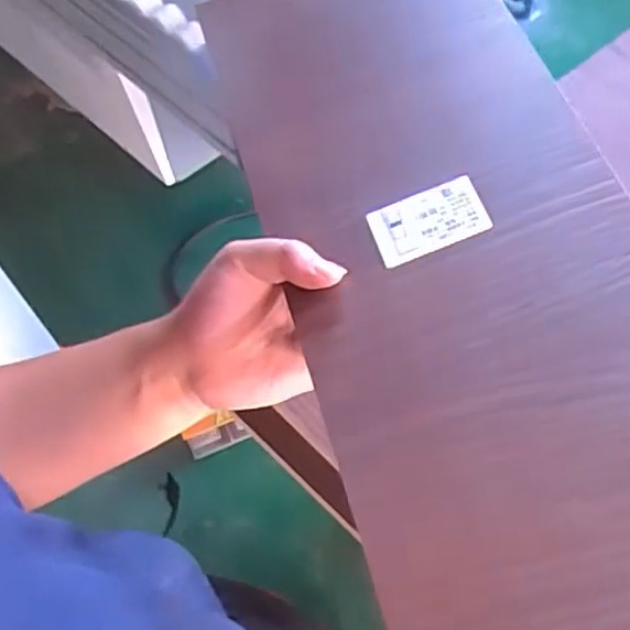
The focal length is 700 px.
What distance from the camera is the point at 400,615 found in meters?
0.282

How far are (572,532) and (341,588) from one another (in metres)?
1.161

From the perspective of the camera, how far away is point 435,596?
0.283 meters

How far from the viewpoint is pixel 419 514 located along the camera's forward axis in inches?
12.19

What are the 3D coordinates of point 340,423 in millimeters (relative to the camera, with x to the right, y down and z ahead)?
(13, 55, 341)

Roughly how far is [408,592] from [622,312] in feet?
0.554

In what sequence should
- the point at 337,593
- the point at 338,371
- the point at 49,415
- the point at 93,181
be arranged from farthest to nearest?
1. the point at 93,181
2. the point at 337,593
3. the point at 49,415
4. the point at 338,371

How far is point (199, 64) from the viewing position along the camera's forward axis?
2.657 feet

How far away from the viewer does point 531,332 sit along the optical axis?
341 millimetres

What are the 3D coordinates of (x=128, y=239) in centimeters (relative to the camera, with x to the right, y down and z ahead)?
(-52.3, -19.6, 212.6)

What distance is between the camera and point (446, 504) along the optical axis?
1.011 feet

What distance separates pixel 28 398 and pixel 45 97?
6.598 ft

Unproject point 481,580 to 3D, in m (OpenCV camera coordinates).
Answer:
(0.072, 0.115, 0.282)

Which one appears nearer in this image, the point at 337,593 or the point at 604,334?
the point at 604,334

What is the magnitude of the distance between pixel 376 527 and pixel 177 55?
0.655m

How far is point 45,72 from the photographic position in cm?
199.0

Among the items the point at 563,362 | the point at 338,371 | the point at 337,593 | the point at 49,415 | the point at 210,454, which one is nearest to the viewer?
the point at 563,362

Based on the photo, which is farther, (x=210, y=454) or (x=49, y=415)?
(x=210, y=454)

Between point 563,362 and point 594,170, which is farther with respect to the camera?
point 594,170

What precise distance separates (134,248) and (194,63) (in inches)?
53.76

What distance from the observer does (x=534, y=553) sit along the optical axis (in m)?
0.282

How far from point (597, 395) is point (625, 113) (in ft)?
1.492

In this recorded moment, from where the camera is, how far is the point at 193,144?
1.621 metres
